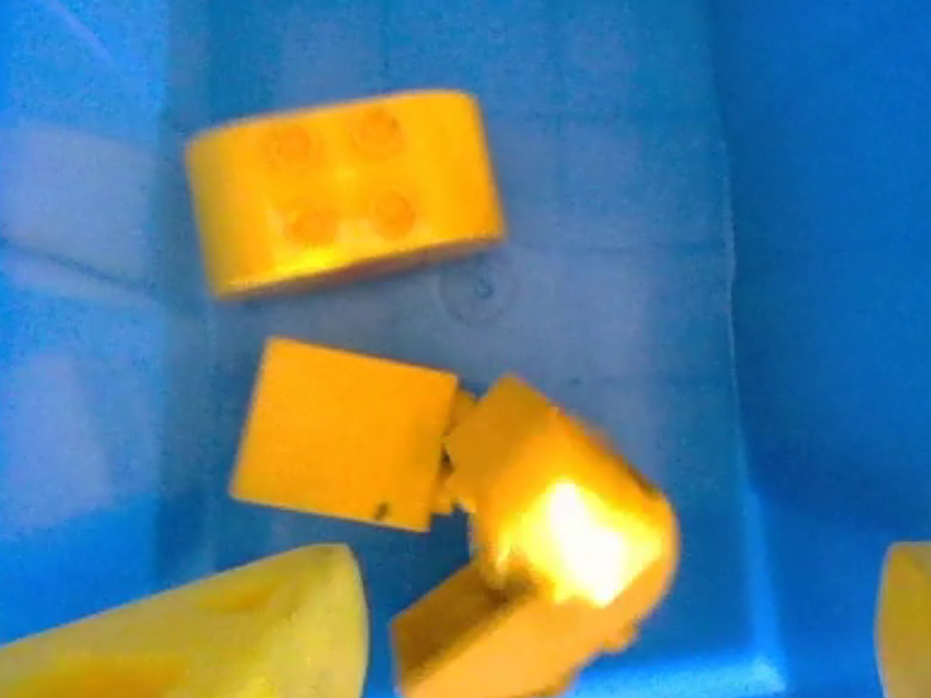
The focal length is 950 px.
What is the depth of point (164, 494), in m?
0.174
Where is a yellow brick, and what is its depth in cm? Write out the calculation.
Location: (376, 184)
Opposite edges: (195, 215), (489, 165)
Apparent span = sqrt((489 - 195)**2 + (215 - 165)**2) = 298 px
Physical span ~ 5.9 cm
Distance = focal length * physical span / apparent span = 950 * 5.9 / 298 = 18.8 cm
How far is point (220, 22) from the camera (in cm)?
22.0
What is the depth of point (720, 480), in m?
0.231
